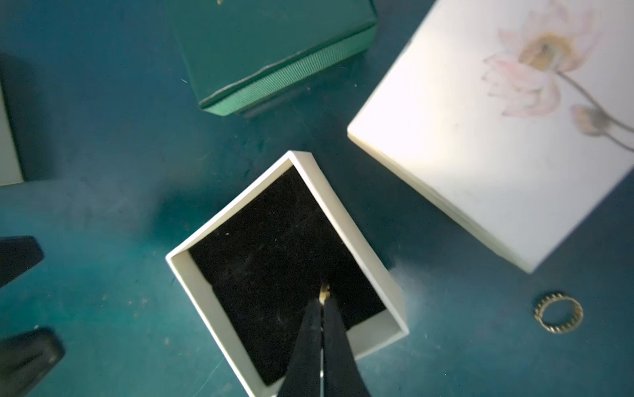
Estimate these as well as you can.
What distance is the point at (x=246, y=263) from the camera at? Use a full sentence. The distance between the lens and the point at (x=246, y=263) is 12.5 cm.
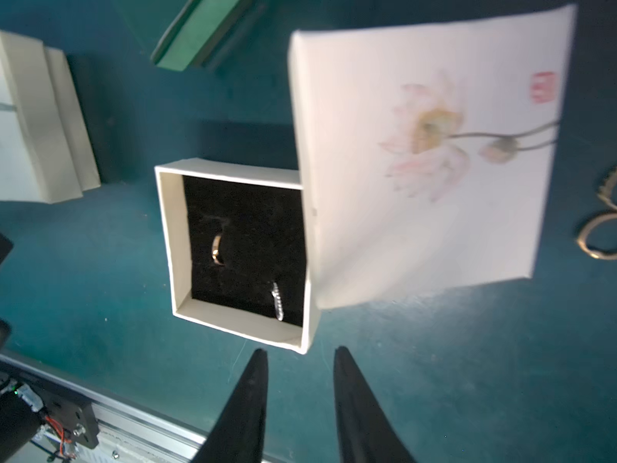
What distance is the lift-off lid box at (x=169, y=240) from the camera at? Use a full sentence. The distance between the lens and the lift-off lid box at (x=169, y=240) is 13.8 cm.
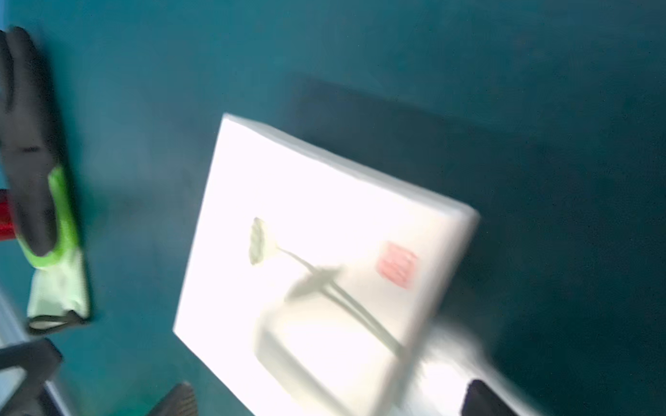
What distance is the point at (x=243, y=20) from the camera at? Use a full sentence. The distance between the lens and the point at (x=243, y=20) is 15.8 cm.
